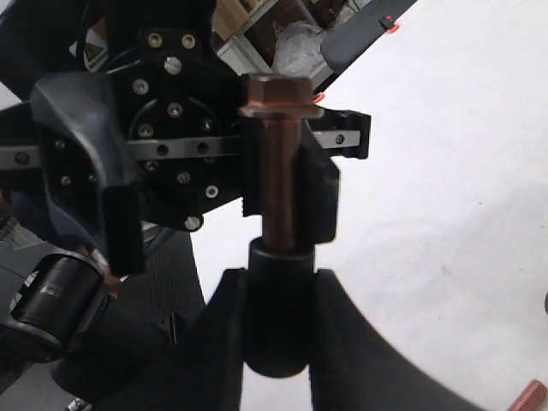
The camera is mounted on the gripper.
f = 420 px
What's the straight distance from the sleeve at (279, 322) over to the bolt at (276, 170) (cm)?
3.9 cm
Find the distance between the spot at pixel (400, 336) and the spot at pixel (336, 82). Answer in cm.
48.1 cm
Find the depth of the sleeve at (279, 322). Answer in cm.
10.7 cm
I'm wondering how far the spot at pixel (507, 177) is from the spot at pixel (43, 347). Answer in cm.
43.4 cm
please estimate depth for the bolt at (276, 170)
Answer in cm.
10.2 cm
closest to cam between the spot at pixel (507, 177) and the spot at pixel (336, 82)?
The spot at pixel (507, 177)
